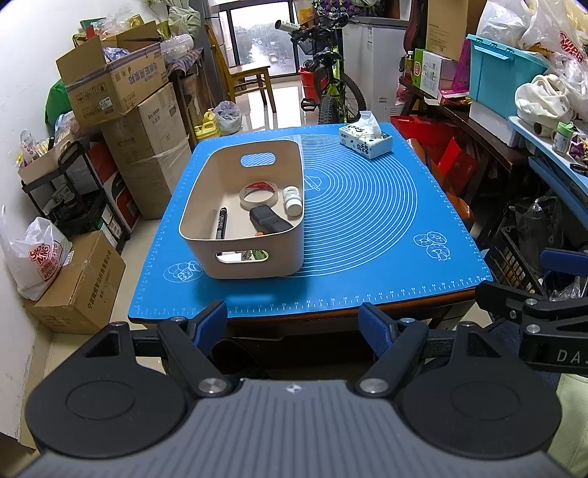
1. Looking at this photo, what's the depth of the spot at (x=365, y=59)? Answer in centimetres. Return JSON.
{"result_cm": 146.8}
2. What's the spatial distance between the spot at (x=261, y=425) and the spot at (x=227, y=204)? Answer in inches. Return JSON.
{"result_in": 23.8}
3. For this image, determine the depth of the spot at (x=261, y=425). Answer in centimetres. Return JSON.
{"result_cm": 4.7}
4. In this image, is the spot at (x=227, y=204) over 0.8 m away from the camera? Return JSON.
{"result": false}
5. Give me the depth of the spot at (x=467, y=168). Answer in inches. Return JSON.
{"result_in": 37.5}
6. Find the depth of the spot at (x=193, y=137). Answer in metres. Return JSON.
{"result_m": 1.529}
